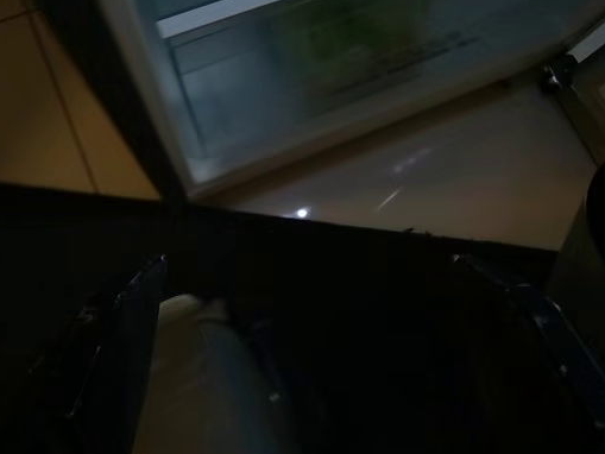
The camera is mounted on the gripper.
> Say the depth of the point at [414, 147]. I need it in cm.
60.7 cm
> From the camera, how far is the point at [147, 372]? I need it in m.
0.099 m
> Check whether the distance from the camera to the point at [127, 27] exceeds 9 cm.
yes
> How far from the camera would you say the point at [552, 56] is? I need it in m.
0.610 m
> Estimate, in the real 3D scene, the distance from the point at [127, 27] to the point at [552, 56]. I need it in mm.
573 mm
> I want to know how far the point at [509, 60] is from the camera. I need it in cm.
56.2 cm
